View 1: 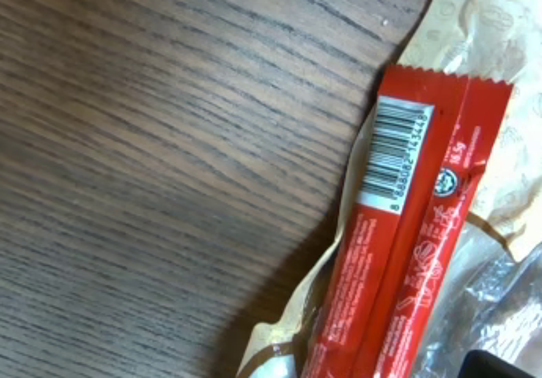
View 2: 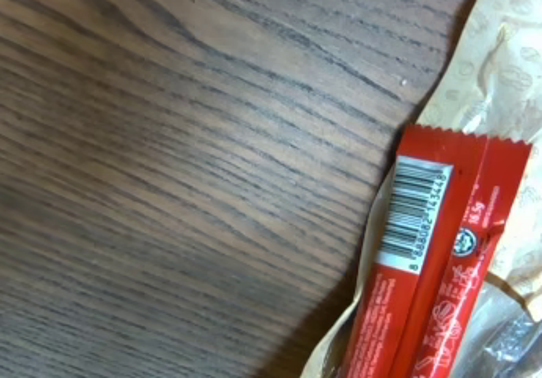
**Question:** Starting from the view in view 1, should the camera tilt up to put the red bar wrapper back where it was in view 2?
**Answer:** Yes

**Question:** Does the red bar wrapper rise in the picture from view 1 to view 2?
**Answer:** No

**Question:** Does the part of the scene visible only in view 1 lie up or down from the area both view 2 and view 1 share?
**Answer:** Down

